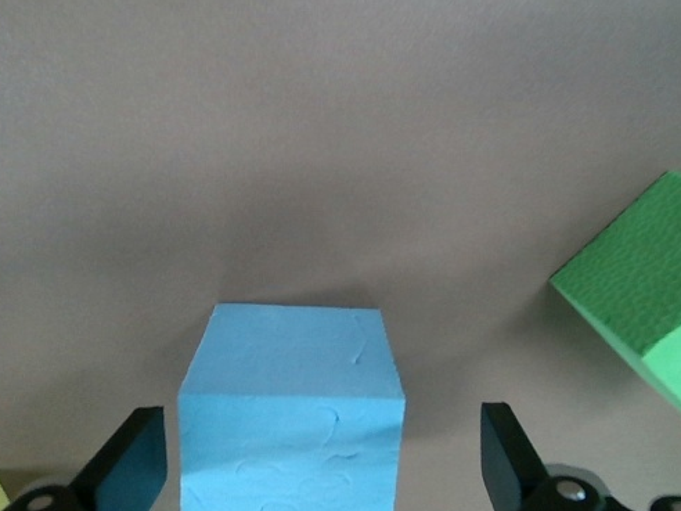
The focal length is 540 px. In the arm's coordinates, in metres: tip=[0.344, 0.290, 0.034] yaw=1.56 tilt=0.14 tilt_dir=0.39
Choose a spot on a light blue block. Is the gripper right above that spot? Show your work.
Light blue block: at (289, 424)
Where the gripper would land: (323, 413)
Gap right in the picture ≈ -0.009 m
Gap up in the picture ≈ 0.010 m (measured in the arm's xy plane; from this camera angle, the point appears below the landing spot)
Picture right, in the arm's axes = (cos(yaw), sin(yaw)) = (cos(1.56), sin(1.56)) = (0.011, 1.000)
Picture up, in the arm's axes = (-sin(yaw), cos(yaw)) = (-1.000, 0.011)
Move = gap right × picture right + gap up × picture up = -0.009 × (0.011, 1.000) + 0.010 × (-1.000, 0.011) = (-0.010, -0.009) m
Target = tip + move = (0.344, 0.290) + (-0.010, -0.009) = (0.334, 0.281) m
Distance to move = √((-0.010)² + (-0.009)²) = 0.013 m
Lined up (within 0.02 m)? 0.013 < 0.02, so yes
